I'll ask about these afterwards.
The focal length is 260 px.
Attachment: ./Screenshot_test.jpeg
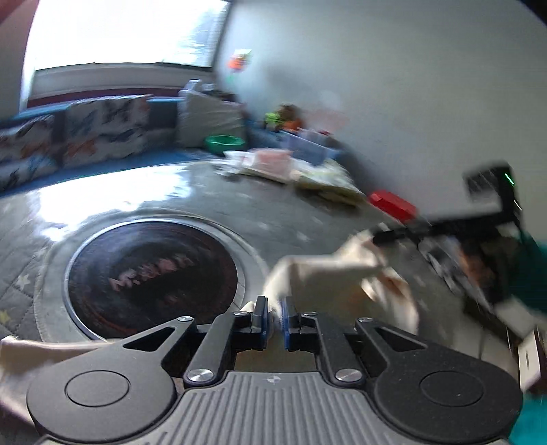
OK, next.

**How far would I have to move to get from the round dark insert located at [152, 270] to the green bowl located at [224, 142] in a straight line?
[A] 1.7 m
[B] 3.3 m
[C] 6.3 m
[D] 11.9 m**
A

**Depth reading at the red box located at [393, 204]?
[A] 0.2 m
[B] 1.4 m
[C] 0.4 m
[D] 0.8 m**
B

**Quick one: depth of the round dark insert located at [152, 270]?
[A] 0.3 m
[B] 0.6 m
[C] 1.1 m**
A

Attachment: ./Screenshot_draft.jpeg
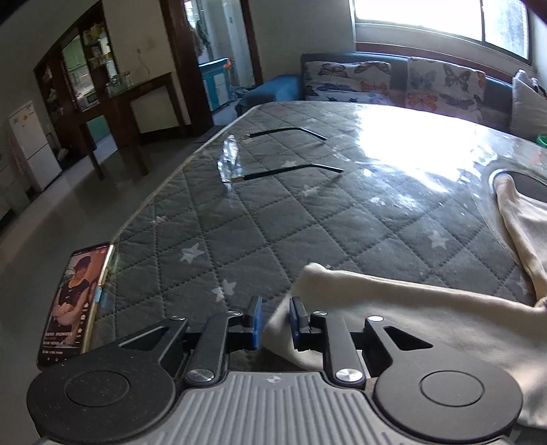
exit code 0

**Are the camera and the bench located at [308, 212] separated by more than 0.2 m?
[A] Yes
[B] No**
A

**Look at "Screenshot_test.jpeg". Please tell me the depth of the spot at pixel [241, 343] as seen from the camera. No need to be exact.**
0.1 m

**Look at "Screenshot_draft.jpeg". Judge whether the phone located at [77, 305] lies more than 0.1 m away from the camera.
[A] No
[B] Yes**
B

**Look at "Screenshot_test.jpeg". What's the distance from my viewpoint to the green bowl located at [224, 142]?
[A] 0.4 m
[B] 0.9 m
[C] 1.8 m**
C

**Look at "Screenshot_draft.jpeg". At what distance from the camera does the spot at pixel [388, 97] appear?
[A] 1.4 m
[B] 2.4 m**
A

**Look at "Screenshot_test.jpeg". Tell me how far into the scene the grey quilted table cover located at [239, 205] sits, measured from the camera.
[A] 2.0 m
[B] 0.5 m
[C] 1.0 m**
B

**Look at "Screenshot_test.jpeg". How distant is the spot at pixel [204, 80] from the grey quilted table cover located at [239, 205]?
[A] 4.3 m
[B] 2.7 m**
B

